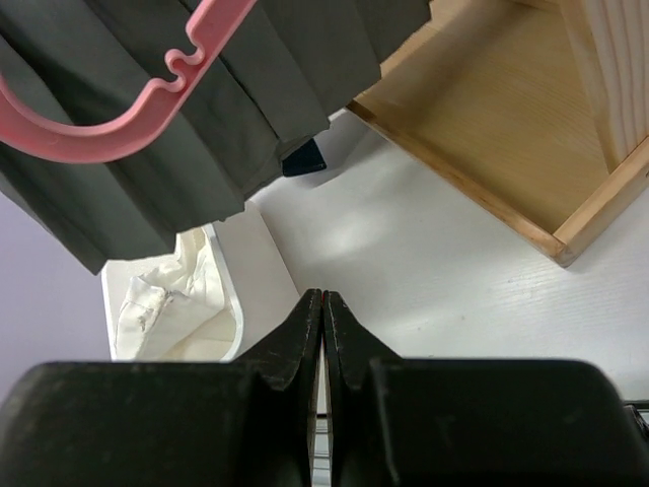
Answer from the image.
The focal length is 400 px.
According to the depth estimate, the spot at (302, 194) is twenty-six inches from the camera.
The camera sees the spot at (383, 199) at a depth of twenty-two inches.
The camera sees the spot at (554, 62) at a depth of seventeen inches.
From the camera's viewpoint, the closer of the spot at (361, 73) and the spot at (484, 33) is the spot at (361, 73).
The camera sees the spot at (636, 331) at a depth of fourteen inches.
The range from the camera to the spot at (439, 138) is twenty inches.
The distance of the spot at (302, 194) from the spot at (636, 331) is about eighteen inches.
